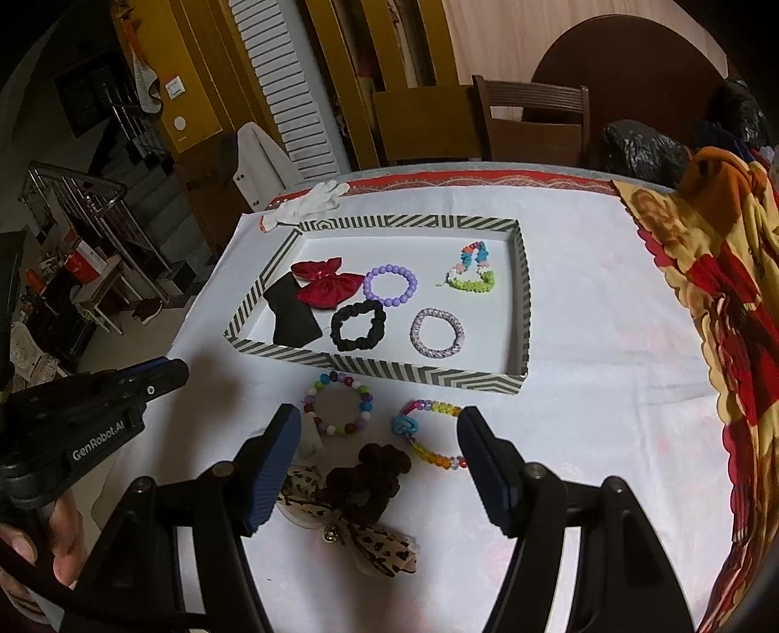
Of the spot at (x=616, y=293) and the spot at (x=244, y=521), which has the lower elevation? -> the spot at (x=616, y=293)
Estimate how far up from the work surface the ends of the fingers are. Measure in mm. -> 129 millimeters
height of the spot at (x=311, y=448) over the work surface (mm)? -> 25 millimeters
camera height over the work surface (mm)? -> 251 millimeters
